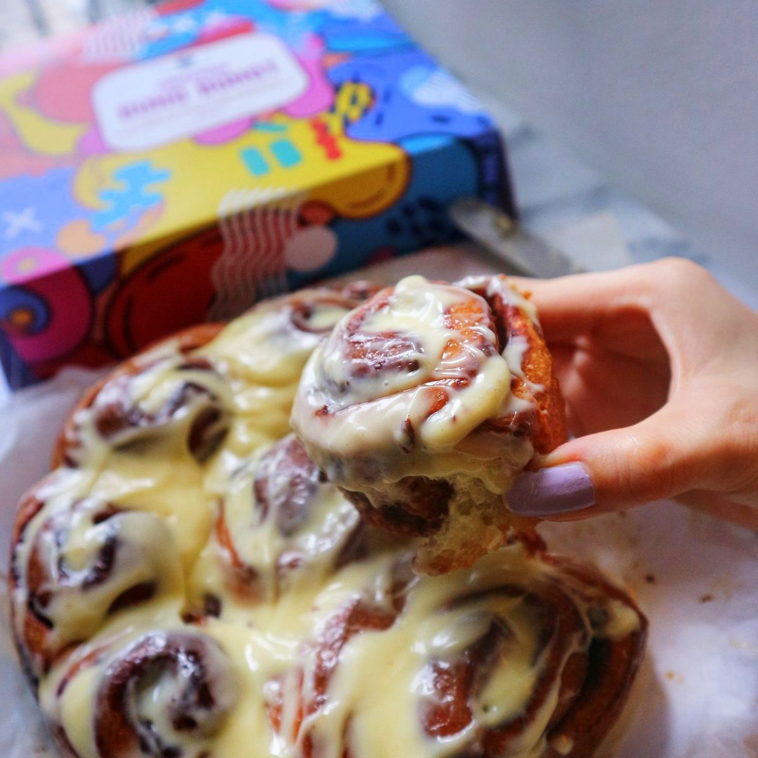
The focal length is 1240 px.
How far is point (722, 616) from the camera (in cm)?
39.4
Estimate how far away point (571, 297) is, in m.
0.405
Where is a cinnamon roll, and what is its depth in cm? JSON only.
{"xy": [433, 412], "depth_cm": 30.2}
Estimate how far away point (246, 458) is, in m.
0.405
